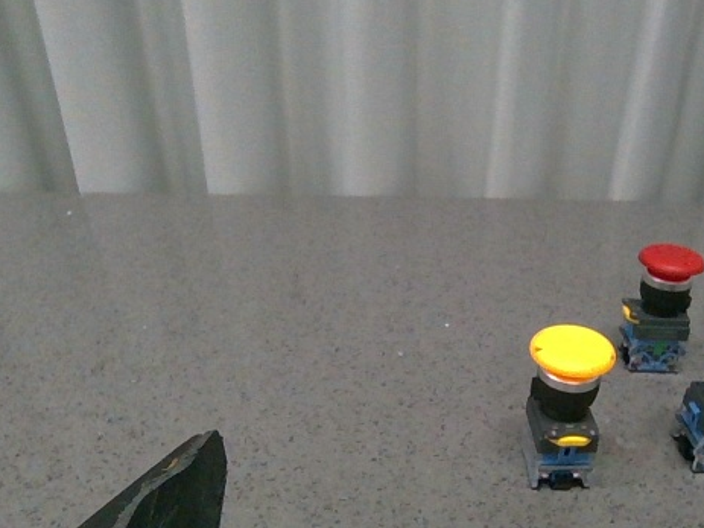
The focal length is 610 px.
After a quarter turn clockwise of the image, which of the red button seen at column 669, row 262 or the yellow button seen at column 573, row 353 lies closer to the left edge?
the yellow button
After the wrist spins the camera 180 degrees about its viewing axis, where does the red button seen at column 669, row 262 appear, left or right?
left
